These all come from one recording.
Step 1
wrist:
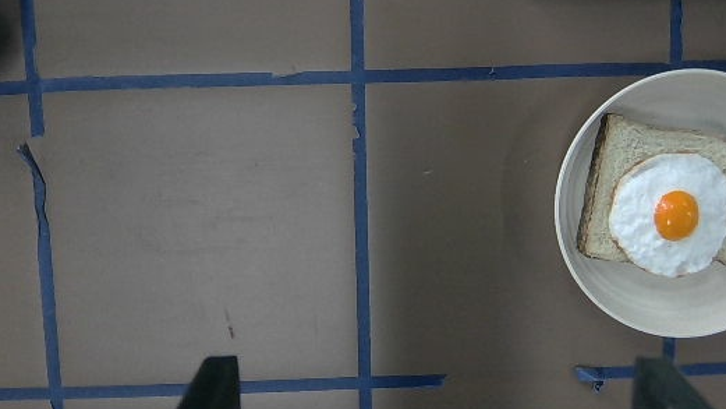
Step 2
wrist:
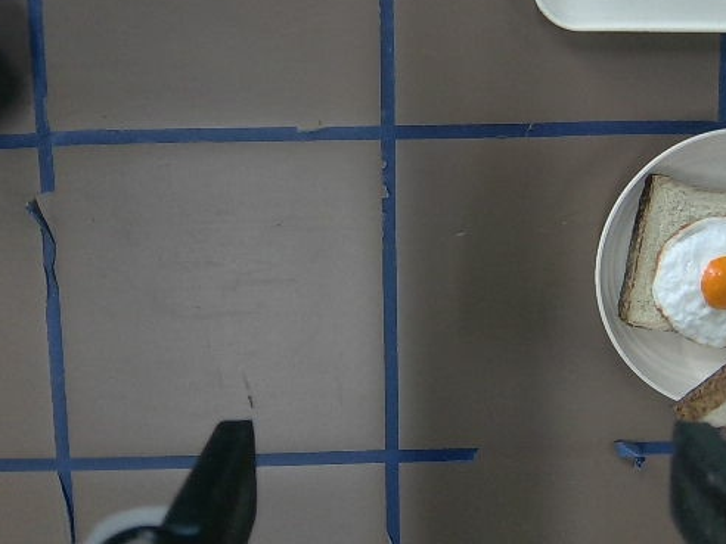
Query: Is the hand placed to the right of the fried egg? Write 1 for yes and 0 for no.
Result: 0
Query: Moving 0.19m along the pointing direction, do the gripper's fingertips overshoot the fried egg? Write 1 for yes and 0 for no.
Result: 0
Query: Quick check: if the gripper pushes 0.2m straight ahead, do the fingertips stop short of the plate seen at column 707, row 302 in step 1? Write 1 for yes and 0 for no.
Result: 1
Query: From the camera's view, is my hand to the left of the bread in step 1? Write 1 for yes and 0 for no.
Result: 1
